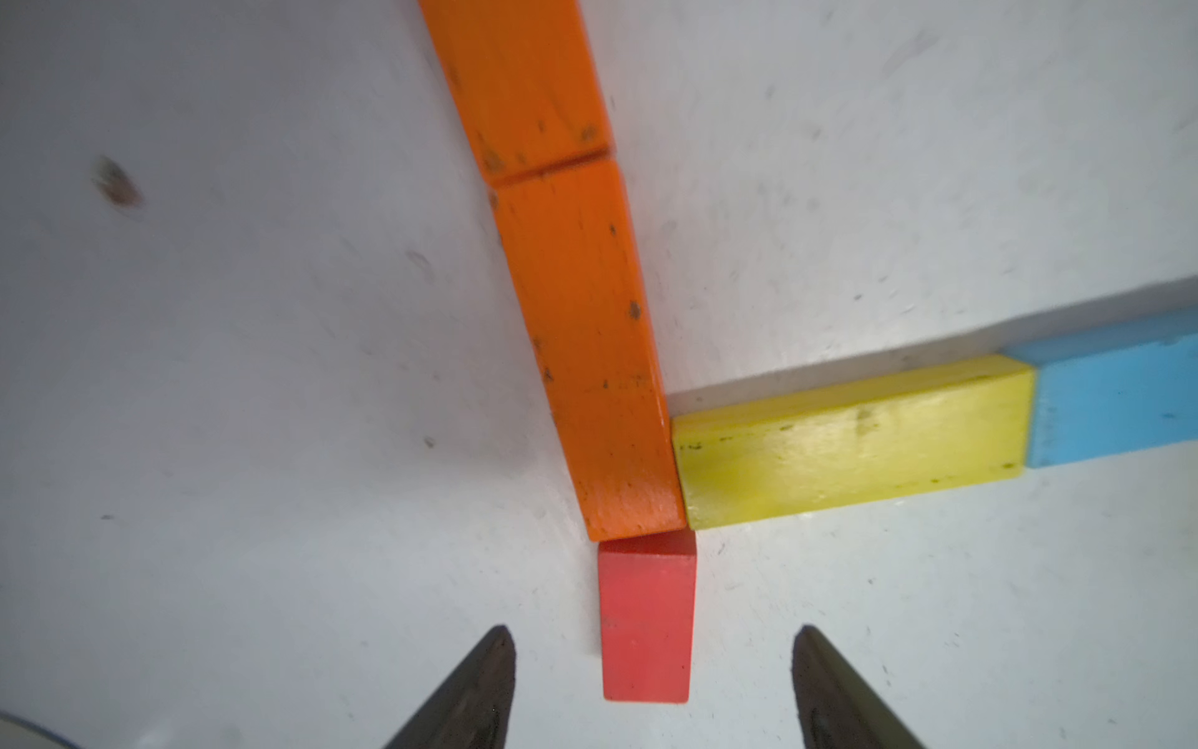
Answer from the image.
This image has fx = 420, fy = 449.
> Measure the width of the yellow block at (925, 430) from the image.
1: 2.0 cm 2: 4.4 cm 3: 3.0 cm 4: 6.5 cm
3: 3.0 cm
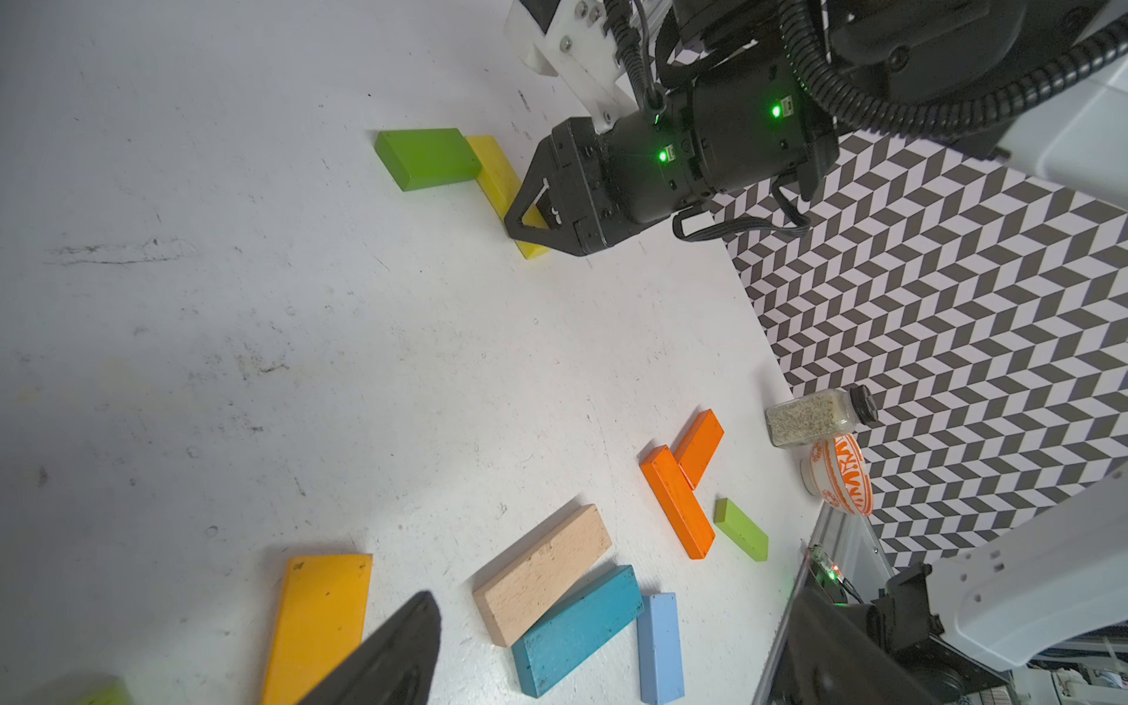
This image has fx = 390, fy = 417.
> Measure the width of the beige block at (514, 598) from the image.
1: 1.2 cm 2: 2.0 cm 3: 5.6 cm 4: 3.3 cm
4: 3.3 cm
